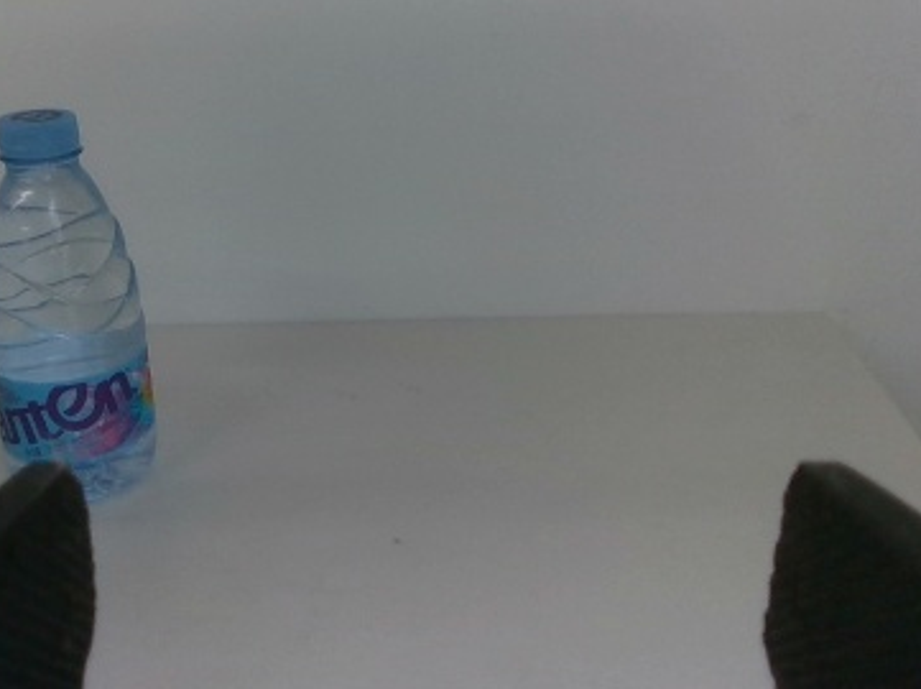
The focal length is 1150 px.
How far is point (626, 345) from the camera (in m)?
0.625
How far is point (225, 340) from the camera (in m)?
0.646
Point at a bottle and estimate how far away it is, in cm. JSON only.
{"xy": [65, 335], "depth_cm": 46.8}
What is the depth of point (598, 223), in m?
0.641
